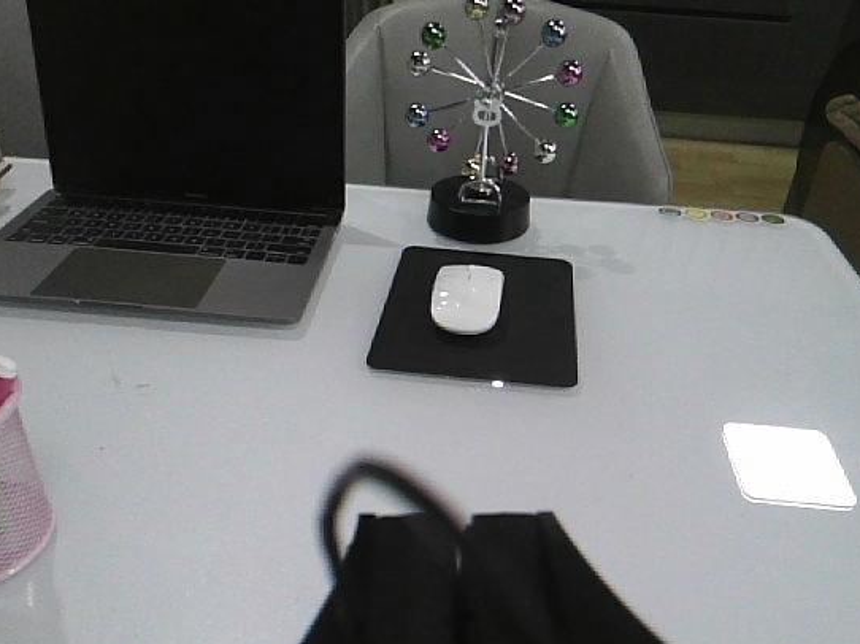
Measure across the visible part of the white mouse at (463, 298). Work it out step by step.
Actual size ≈ 5.7 cm
Endpoints: (431, 293), (499, 304)
Size in the image = sqrt((499 - 431)^2 + (304 - 293)^2) = 69 px
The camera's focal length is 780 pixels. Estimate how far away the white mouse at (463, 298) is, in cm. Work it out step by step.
Depth = focal length * actual size / size in the image = 780 * 5.7 / 69 = 64.4 cm
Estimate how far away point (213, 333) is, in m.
0.623
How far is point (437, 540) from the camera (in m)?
0.106
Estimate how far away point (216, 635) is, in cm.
40.1
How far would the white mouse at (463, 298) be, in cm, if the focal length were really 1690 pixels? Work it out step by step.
Depth = focal length * actual size / size in the image = 1690 * 5.7 / 69 = 139.6 cm
